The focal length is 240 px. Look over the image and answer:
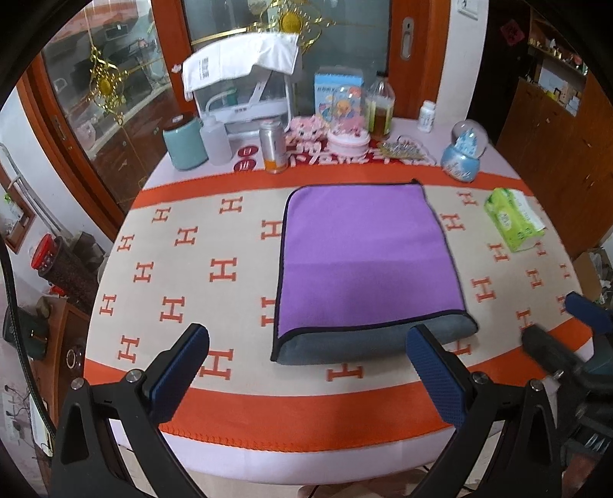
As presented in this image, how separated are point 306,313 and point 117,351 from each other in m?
0.34

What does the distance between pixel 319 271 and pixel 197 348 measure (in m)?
0.27

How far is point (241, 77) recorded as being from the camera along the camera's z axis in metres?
0.44

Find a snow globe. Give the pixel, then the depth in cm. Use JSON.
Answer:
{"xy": [463, 154], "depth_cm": 42.2}

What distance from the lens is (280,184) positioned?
1.560 ft

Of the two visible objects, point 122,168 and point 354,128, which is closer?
point 354,128

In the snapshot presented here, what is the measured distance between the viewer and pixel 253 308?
0.33 m

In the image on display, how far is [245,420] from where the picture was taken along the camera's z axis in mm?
245

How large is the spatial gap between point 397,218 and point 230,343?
1.143 feet

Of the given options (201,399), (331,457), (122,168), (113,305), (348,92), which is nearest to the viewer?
(331,457)

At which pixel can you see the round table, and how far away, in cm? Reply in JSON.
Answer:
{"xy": [172, 267], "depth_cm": 37.5}

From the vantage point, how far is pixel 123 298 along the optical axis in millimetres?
345

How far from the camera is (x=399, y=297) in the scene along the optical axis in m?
0.32

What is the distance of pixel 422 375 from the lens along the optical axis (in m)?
0.09

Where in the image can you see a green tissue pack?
(511,220)

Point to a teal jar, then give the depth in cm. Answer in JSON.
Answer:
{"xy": [186, 144], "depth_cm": 47.8}

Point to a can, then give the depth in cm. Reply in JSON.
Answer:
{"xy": [273, 145], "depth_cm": 44.2}

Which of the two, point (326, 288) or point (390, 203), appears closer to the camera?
point (326, 288)

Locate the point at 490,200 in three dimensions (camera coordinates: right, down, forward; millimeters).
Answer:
(417, -133, 398)

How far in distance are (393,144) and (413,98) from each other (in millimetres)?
288

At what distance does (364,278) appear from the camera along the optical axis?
0.34m

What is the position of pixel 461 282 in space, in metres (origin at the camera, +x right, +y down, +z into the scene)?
(0.261, 0.039, 0.332)

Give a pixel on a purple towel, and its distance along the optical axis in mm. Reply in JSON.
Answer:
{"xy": [364, 257], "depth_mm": 363}
